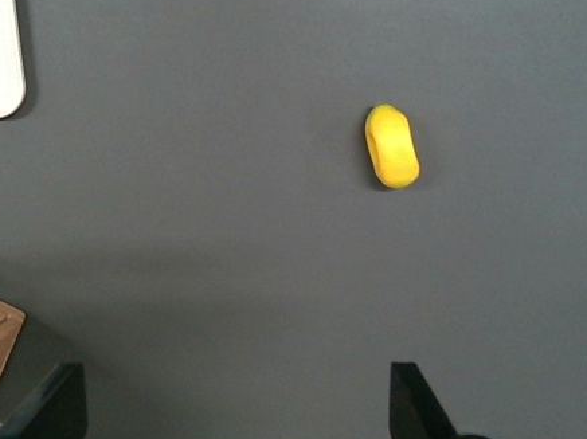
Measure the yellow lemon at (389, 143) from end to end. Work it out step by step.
True size ~ 8.9 cm
Edges: (380, 104), (401, 188)
Size in the image = sqrt((401 - 380)**2 + (188 - 104)**2) = 87 px
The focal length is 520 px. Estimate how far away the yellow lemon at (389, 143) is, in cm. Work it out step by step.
Depth = focal length * true size / size in the image = 520 * 8.9 / 87 = 53.2 cm
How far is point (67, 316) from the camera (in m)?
0.600
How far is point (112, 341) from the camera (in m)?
0.606
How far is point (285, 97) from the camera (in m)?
0.544
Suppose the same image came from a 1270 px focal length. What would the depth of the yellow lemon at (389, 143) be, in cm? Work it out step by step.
Depth = focal length * true size / size in the image = 1270 * 8.9 / 87 = 129.9 cm
